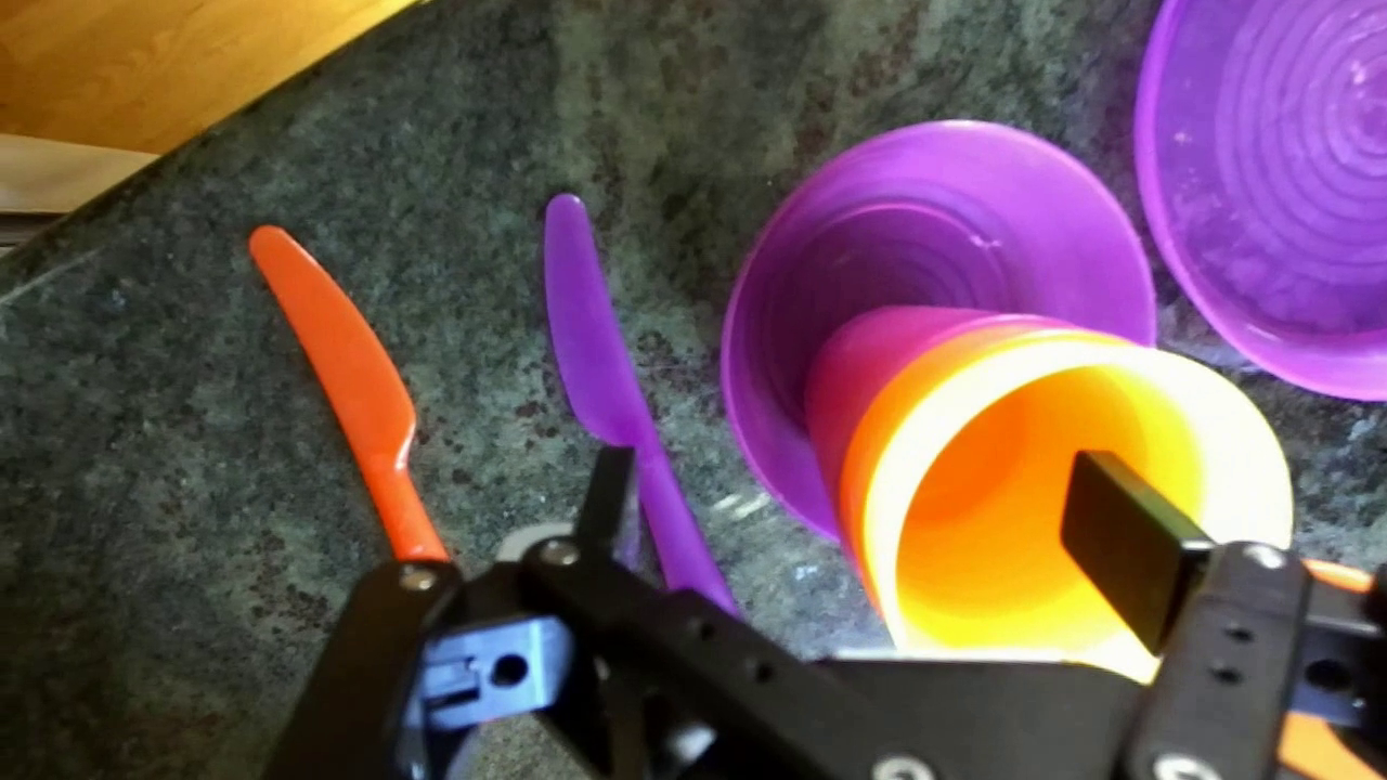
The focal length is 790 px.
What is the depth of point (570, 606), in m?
0.103
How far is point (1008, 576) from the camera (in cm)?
20.2
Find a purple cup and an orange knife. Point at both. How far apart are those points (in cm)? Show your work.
Purple cup: at (956, 218), depth ≈ 24.7 cm
Orange knife: at (363, 386), depth ≈ 24.6 cm
Gap in the image plane ≈ 19.1 cm
Depth gap = 24.7 - 24.6 = 0.1 cm
Total distance = sqrt(gap in the image plane^2 + depth gap^2) = sqrt(19.1^2 + 0.1^2) = 19.1 cm
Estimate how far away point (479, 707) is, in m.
0.114
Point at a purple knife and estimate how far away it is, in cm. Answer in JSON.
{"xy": [604, 393], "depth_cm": 25.3}
